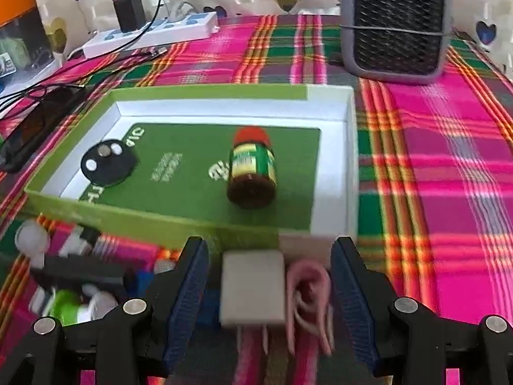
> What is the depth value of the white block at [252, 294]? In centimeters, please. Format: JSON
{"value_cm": 14.8}
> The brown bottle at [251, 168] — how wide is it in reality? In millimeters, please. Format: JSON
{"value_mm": 29}
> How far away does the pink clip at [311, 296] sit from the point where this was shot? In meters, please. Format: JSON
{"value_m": 0.150}
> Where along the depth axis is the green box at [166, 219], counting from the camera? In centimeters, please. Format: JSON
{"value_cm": 16.6}
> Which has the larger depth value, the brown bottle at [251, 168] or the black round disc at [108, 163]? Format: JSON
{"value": "black round disc"}
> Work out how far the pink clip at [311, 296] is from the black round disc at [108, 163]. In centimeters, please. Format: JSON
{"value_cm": 18.6}
